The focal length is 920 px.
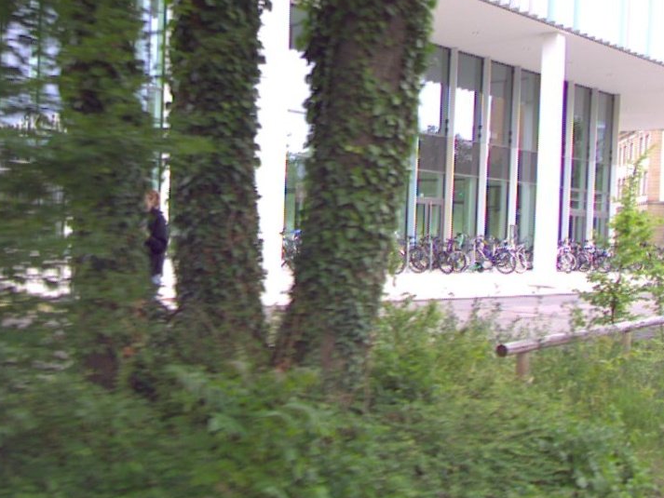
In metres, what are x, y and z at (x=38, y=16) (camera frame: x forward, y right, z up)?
(3.14, -1.03, 0.80)

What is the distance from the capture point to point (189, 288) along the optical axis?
5.27m

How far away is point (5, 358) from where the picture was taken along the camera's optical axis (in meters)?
3.94

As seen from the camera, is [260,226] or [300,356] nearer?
[300,356]

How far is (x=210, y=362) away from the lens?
15.7ft

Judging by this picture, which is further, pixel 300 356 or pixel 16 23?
pixel 300 356

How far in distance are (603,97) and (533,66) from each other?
10.1 meters

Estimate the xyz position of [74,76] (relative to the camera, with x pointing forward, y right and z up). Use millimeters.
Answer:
(4044, -1159, 753)

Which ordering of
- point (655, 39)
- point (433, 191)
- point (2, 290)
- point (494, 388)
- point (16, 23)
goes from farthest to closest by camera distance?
point (655, 39) → point (433, 191) → point (494, 388) → point (2, 290) → point (16, 23)

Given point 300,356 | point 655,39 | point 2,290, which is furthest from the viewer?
point 655,39

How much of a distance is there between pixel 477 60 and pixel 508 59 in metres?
1.81

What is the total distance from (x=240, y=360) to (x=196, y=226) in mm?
892

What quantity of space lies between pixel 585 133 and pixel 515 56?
28.6 ft

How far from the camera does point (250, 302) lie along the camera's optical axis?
526 cm

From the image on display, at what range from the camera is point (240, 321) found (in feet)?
17.2

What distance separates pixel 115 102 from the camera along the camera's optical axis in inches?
155

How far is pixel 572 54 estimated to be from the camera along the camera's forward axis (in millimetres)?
38530

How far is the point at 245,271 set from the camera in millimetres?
5269

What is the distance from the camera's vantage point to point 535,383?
20.5 feet

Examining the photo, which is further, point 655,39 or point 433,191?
point 655,39

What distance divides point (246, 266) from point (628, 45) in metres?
34.4

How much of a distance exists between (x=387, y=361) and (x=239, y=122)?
5.29 ft

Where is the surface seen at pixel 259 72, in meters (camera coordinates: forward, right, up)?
(5.54, -0.44, 1.02)
